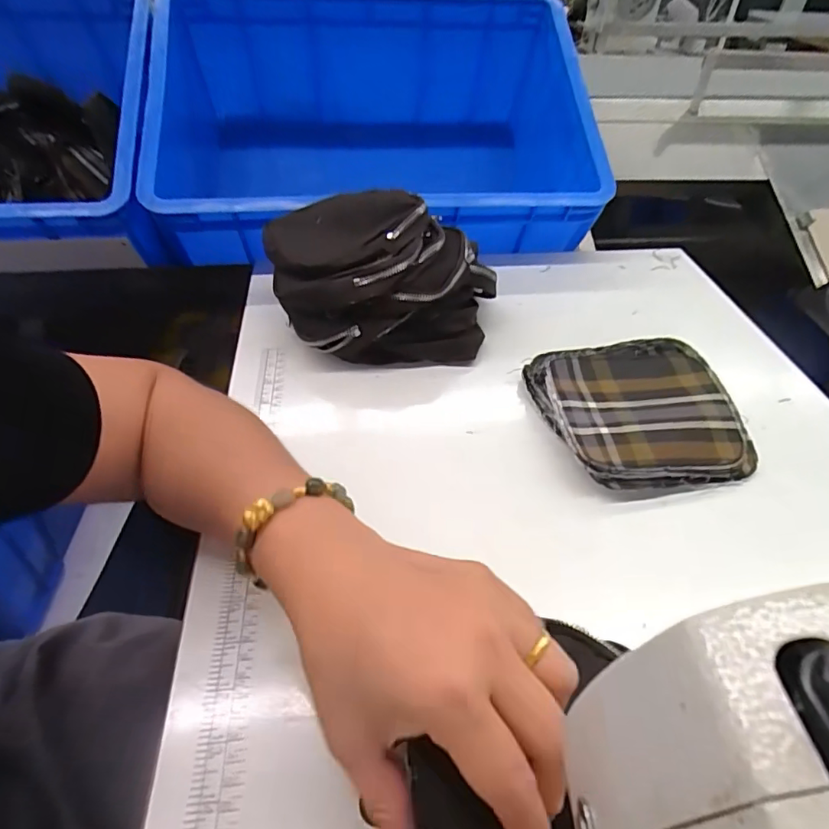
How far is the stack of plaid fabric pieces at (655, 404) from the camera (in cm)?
43.8
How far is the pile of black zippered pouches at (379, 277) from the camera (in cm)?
51.2
